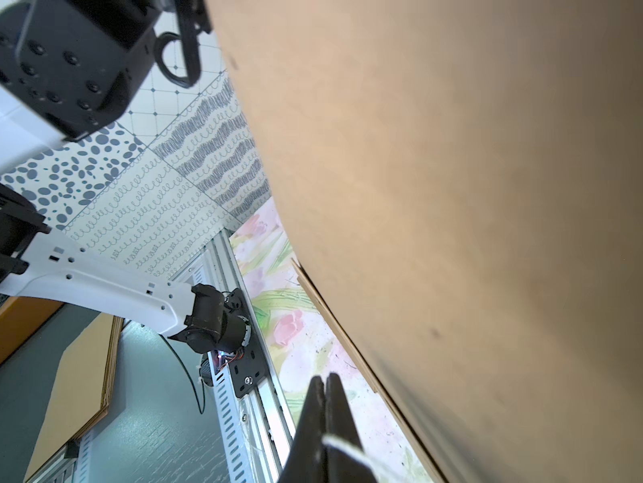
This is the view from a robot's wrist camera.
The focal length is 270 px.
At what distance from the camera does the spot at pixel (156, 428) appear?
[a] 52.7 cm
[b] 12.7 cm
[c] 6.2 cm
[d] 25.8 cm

[a] 52.7 cm

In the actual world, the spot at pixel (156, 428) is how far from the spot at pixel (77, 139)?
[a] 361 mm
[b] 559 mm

[b] 559 mm

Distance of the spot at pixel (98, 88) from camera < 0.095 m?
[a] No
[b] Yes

[a] No

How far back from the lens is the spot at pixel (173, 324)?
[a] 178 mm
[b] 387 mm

[b] 387 mm

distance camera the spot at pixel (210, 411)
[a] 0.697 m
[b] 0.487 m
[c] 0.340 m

[b] 0.487 m

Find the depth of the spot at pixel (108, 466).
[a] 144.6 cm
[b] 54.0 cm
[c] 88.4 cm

[b] 54.0 cm

